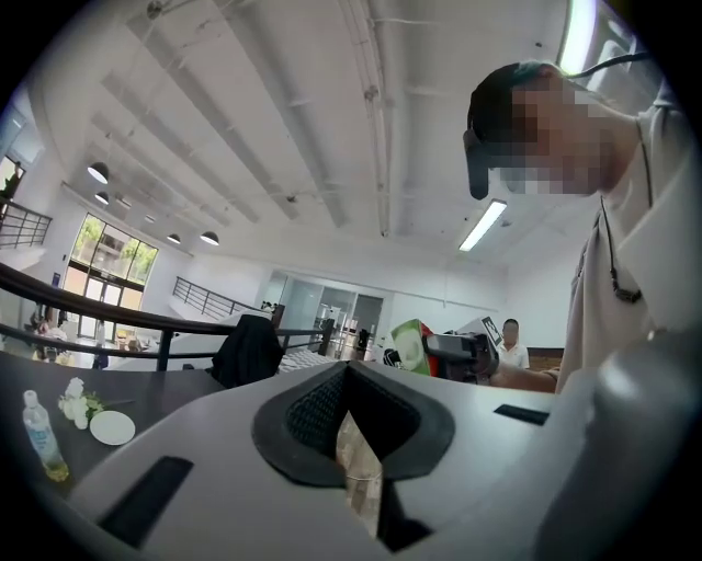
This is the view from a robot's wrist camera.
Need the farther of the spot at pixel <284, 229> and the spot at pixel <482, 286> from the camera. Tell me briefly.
the spot at pixel <284, 229>
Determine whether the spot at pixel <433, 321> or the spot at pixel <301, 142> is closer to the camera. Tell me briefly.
The spot at pixel <301, 142>, by the look of it.
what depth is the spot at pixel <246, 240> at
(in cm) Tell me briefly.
It's 376 cm away.
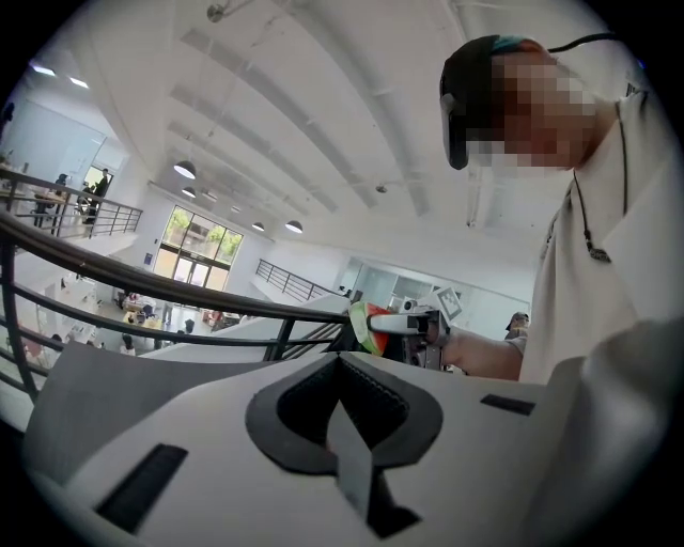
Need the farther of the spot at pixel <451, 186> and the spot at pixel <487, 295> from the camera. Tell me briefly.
the spot at pixel <487, 295>
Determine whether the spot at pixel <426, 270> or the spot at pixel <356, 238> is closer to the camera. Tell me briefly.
The spot at pixel <426, 270>, by the look of it.
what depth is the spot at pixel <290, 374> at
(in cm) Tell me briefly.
It's 8 cm away.
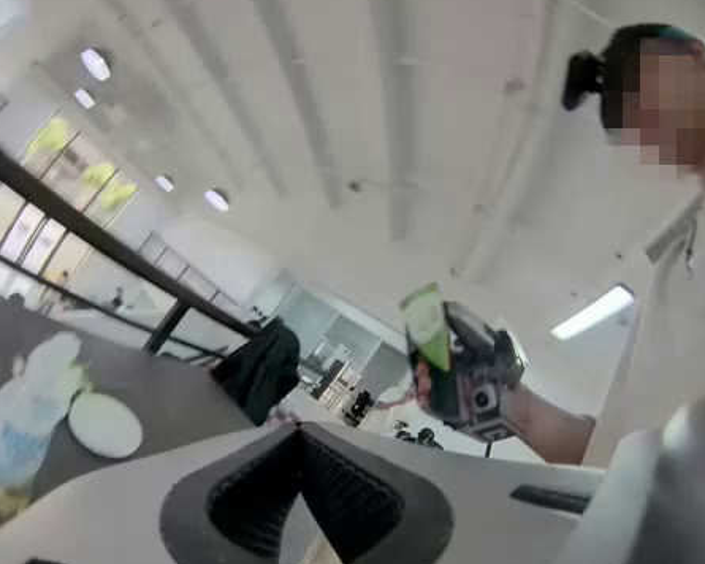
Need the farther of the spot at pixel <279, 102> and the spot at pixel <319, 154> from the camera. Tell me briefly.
the spot at pixel <319, 154>
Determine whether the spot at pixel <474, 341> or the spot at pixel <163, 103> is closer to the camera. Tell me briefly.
The spot at pixel <474, 341>, by the look of it.
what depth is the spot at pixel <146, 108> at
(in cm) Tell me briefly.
It's 276 cm away.
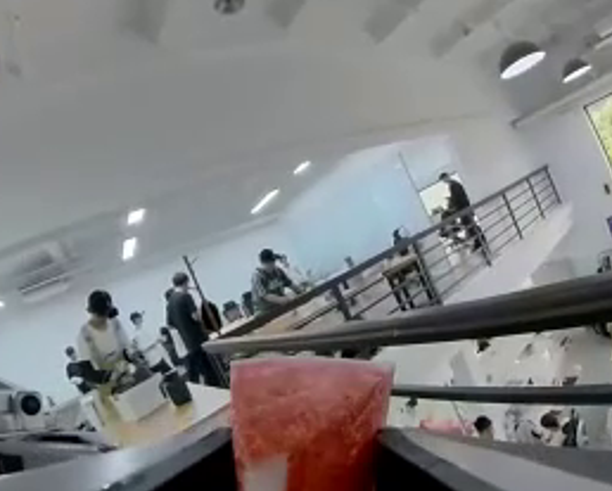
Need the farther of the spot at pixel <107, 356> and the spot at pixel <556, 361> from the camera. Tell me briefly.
the spot at pixel <556, 361>
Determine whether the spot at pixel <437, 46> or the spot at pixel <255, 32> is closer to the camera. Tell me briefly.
The spot at pixel <255, 32>, by the look of it.
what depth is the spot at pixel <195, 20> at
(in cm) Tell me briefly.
It's 226 cm away.
